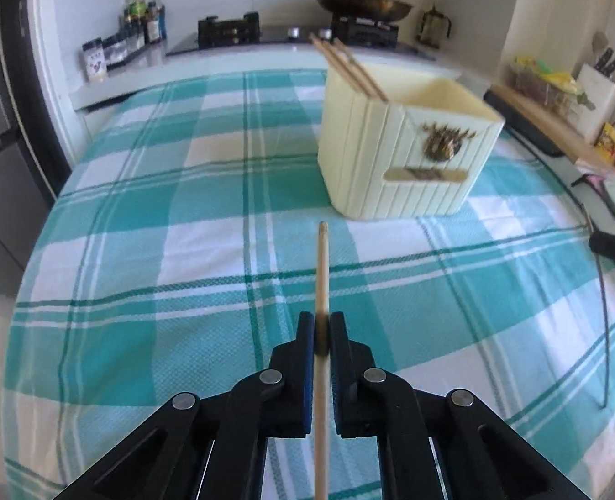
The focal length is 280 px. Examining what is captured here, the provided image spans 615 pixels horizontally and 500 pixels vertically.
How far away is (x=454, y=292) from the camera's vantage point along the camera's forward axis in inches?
8.96

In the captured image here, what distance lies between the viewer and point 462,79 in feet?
1.914

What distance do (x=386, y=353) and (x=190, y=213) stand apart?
0.222 m

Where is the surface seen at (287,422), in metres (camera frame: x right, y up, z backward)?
(-0.005, -0.043, -0.061)

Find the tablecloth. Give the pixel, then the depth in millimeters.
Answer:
[184, 221], 260 millimeters

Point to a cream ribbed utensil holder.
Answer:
(406, 152)

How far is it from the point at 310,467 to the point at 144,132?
48.2cm

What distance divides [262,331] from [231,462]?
0.157m

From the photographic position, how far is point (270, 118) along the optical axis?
399 millimetres

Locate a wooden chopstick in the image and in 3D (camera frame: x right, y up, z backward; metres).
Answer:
[323,266], at (0.008, -0.009, -0.151)

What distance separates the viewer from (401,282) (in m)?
0.233

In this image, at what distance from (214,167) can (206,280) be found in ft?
0.517

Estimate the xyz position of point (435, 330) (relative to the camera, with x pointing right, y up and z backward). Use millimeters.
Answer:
(104, -66, -205)

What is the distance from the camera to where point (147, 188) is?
288 millimetres

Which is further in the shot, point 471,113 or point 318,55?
point 318,55

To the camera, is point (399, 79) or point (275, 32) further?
point (275, 32)

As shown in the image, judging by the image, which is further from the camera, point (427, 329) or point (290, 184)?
point (290, 184)

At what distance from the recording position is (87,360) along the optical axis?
0.164 m

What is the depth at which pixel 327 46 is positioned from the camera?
0.759 ft

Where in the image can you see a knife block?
(600, 84)

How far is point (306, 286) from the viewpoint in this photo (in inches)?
8.90
